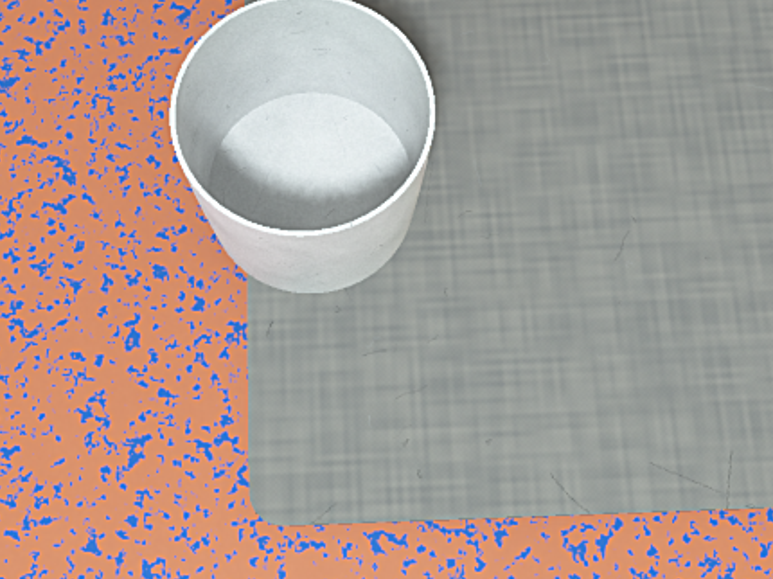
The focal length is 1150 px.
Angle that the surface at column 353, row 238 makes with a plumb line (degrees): 1
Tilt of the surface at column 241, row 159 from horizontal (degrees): 0
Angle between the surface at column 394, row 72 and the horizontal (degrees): 88
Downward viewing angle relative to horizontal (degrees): 74
